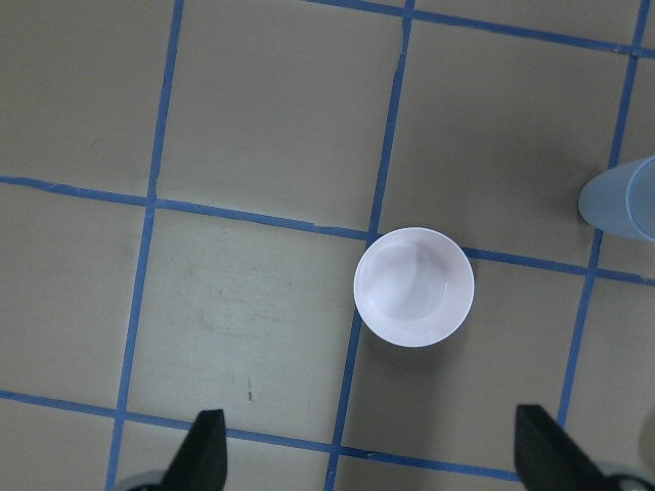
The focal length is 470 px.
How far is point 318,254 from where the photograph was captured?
1.667 ft

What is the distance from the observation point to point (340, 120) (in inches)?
19.67

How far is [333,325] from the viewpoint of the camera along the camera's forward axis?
513 millimetres

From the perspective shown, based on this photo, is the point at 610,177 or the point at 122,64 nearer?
the point at 610,177

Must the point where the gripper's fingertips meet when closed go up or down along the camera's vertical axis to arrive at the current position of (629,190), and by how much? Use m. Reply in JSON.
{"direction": "up", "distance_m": 0.105}

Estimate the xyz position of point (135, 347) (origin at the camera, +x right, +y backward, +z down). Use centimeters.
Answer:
(-21.4, -51.5, 11.2)

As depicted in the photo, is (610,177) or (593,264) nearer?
(610,177)

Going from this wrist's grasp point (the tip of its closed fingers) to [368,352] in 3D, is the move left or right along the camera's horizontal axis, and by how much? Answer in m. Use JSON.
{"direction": "right", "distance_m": 0.028}

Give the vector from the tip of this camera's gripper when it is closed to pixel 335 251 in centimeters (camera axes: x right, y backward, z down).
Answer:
(-0.8, -34.7, -5.1)

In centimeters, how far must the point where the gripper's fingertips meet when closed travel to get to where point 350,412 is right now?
37.9

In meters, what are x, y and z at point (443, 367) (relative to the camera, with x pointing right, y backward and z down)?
(0.121, -0.515, 0.134)

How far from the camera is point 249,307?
512 millimetres

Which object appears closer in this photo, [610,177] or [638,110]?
[610,177]

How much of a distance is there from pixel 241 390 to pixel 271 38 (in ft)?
1.238

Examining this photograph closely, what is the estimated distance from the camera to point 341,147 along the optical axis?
501 mm

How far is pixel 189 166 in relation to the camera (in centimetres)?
50.3

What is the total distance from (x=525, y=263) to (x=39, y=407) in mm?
553

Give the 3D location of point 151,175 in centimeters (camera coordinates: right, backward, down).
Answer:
(-19.1, -50.4, -7.4)

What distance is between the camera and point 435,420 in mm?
518

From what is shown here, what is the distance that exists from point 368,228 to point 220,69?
229mm

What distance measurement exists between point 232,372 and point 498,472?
31.3 cm

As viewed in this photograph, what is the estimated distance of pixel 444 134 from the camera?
500 mm

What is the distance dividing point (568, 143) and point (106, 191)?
0.493 m

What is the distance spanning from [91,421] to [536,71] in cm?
61.0

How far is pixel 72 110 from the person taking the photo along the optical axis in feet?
1.640
